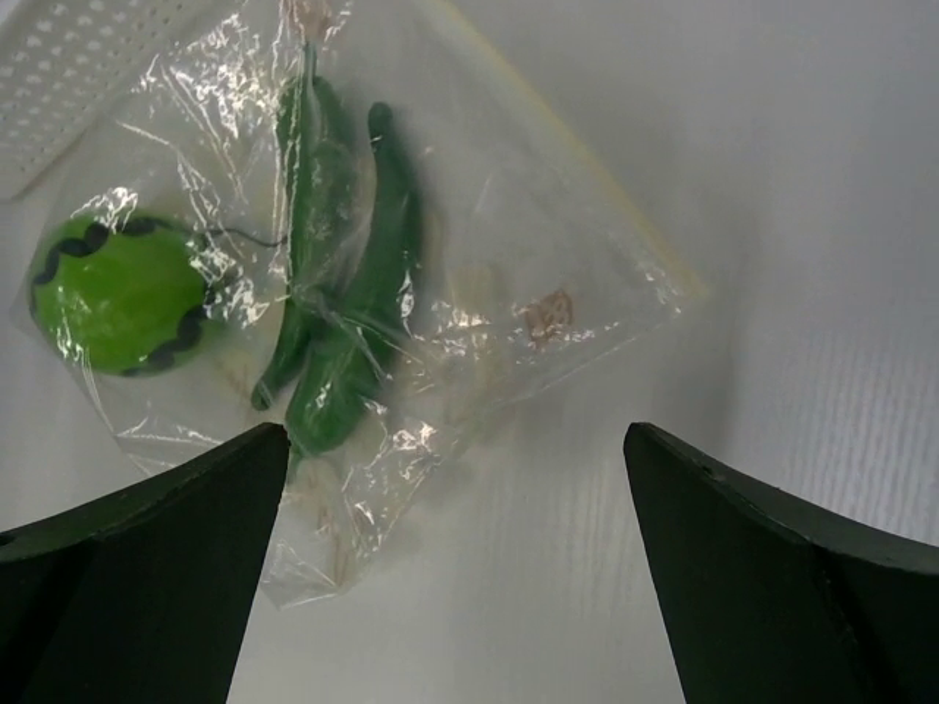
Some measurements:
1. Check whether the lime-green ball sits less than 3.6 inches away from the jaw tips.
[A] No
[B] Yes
A
